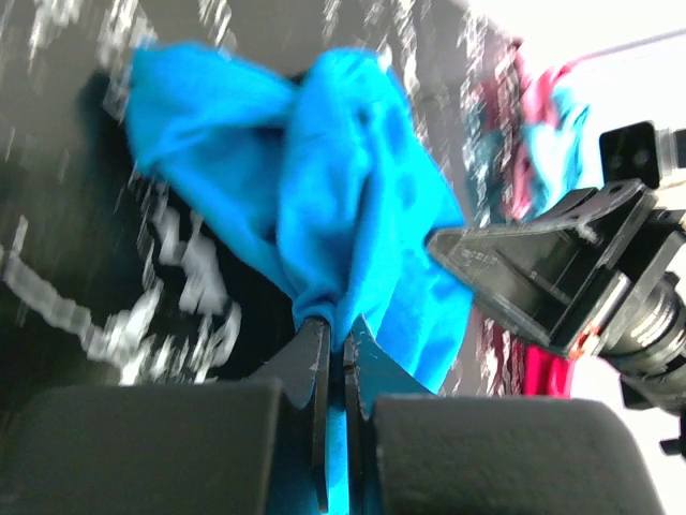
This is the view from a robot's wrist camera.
Along the gripper's forward direction, how far do the fingertips have left to the cloth at (x=311, y=176)?
A) 1.6 cm
B) 3.4 cm

B)

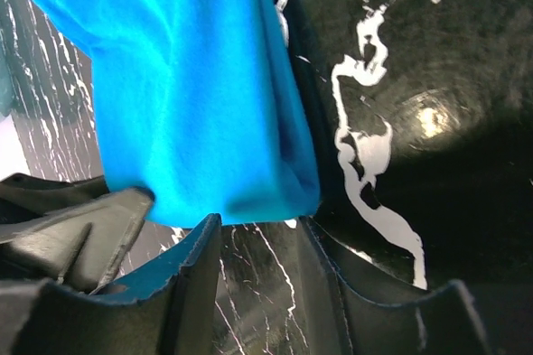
Along the gripper's forward direction, how far do the fingertips have left to the cloth at (x=201, y=123)?
A) 0.6 cm
B) 6.5 cm
C) 1.4 cm
D) 3.0 cm

D)

